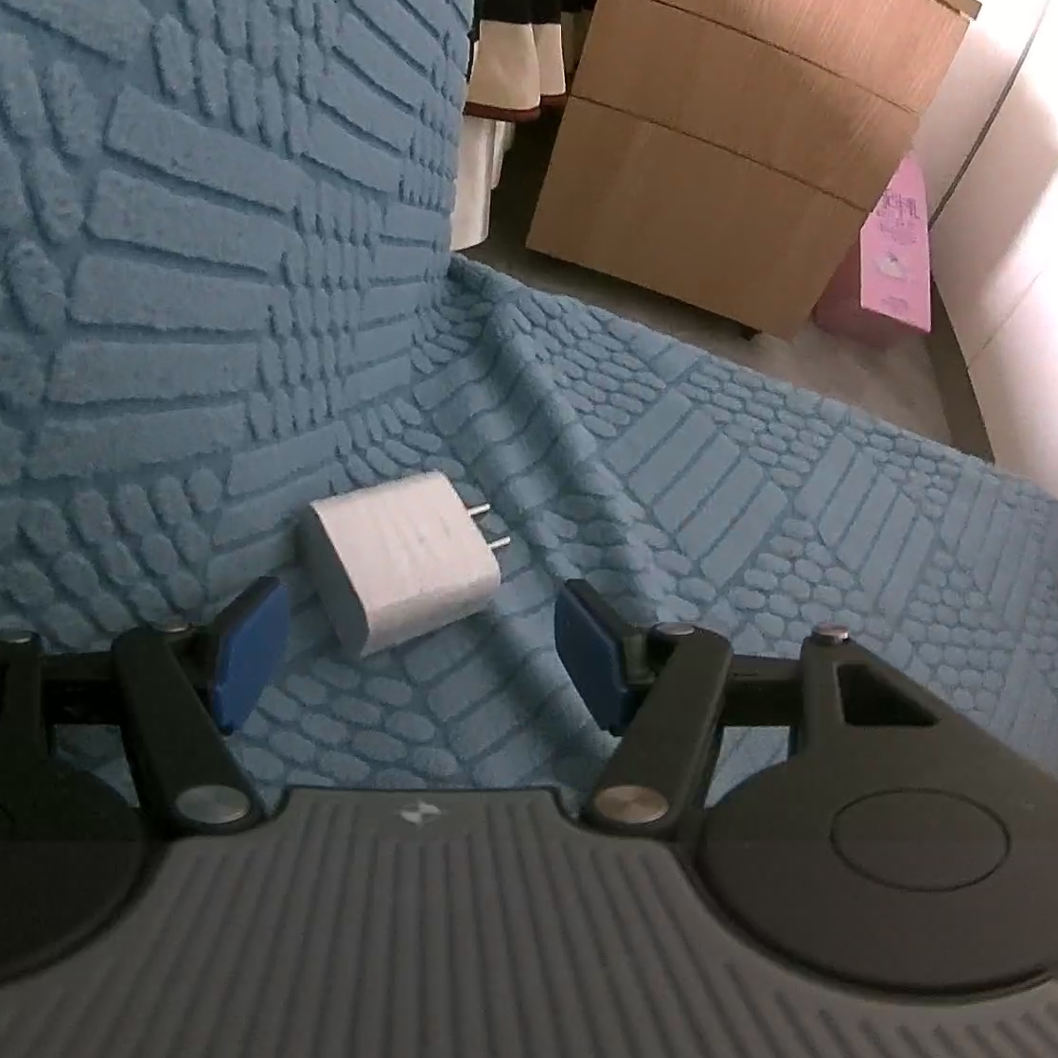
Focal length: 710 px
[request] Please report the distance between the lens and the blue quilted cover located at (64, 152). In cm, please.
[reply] Approx. 7.8 cm
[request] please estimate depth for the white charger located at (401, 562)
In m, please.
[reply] Approx. 0.184 m
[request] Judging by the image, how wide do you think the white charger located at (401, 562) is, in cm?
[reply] Approx. 4.8 cm
